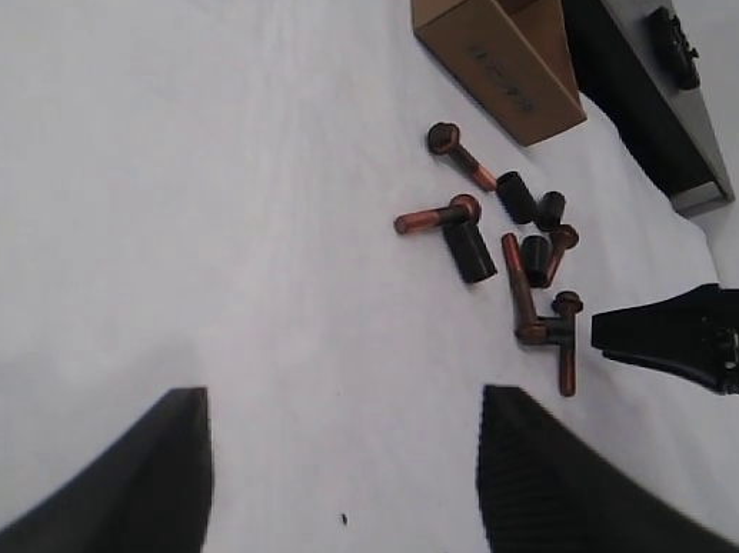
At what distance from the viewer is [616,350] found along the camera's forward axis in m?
0.444

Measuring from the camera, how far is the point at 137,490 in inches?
3.27

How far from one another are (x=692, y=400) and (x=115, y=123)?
638 millimetres

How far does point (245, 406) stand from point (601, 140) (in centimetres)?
61.5

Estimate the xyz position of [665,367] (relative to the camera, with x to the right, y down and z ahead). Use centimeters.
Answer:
(17.1, 5.3, 42.3)

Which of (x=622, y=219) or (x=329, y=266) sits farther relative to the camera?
(x=622, y=219)

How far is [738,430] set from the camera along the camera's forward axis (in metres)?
0.815

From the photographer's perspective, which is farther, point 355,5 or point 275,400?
point 355,5

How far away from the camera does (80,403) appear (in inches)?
7.82

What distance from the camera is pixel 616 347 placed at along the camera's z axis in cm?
44.4

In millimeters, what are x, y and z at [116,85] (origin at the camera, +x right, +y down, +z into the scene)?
(-90, -68, 246)

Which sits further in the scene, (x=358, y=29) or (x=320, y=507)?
(x=358, y=29)

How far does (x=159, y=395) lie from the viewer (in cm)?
22.0

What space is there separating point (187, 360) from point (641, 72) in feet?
2.331

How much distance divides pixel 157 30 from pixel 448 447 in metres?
0.225

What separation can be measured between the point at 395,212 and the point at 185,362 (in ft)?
0.559

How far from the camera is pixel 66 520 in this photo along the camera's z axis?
0.076 m

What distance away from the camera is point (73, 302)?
0.207 m

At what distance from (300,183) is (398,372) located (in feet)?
0.319

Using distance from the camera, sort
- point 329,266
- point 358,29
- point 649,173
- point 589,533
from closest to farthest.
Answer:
point 589,533 < point 329,266 < point 358,29 < point 649,173

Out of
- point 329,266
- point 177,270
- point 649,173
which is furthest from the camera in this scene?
point 649,173

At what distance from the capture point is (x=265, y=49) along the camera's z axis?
1.061 feet

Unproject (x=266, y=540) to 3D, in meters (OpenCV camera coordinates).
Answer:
(-0.034, 0.087, 0.236)
